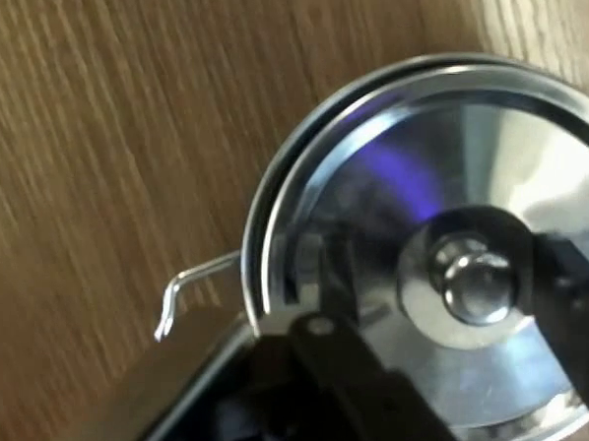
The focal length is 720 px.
For someone facing the lens head-on, which arm, right or left, could reach the round knob without crossing their body? -> left
Using the usual image convention with the origin at the top-left corner, which has a greater row index: the round knob or the lid? -> the round knob
Is the lid's pixel x-coordinate greater than half the image width? -> yes
If a pan meant to centre the lid went the right way but far too far, which edge of the view would the lid drift toward, right or left? -> left
